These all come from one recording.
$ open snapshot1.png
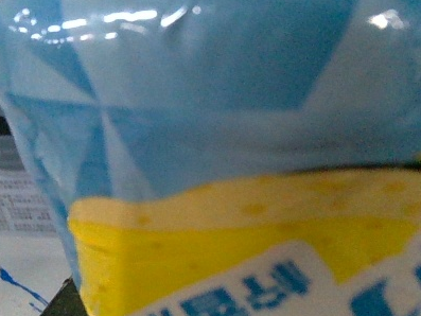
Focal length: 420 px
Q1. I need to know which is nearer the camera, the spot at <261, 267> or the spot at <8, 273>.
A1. The spot at <261, 267>.

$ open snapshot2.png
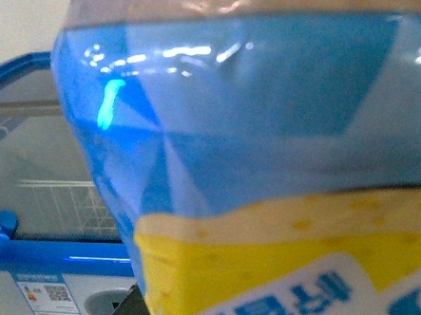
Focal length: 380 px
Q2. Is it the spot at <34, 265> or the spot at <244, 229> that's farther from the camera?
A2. The spot at <34, 265>.

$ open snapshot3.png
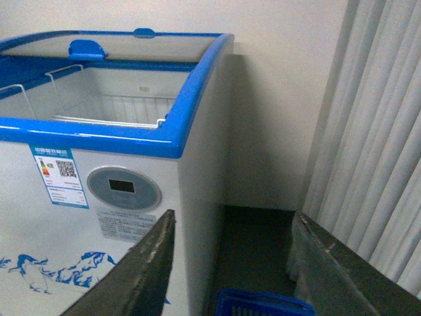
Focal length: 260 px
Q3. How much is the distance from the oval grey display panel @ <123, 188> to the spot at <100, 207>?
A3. ~0.063 m.

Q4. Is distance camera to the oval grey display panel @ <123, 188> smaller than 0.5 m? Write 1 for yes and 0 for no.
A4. 1

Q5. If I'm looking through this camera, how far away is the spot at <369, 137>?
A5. ~0.557 m.

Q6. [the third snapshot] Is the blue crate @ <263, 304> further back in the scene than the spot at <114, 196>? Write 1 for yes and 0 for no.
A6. 1

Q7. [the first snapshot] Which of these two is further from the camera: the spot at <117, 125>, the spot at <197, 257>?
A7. The spot at <117, 125>.

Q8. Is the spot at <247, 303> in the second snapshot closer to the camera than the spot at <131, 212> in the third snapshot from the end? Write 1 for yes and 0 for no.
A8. 1

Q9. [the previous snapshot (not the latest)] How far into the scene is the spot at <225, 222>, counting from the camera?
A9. ~0.083 m.

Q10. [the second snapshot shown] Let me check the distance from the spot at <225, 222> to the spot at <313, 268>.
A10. ~0.021 m.

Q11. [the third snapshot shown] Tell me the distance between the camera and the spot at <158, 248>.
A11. ~0.076 m.

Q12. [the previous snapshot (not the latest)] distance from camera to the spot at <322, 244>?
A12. ~0.075 m.

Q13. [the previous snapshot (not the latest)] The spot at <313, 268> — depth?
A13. ~0.071 m.

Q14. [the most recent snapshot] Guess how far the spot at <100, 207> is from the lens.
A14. ~0.402 m.

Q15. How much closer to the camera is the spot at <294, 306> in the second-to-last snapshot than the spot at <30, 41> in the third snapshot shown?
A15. 0.621 m.

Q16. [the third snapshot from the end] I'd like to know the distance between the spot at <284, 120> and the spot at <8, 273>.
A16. ~0.343 m.

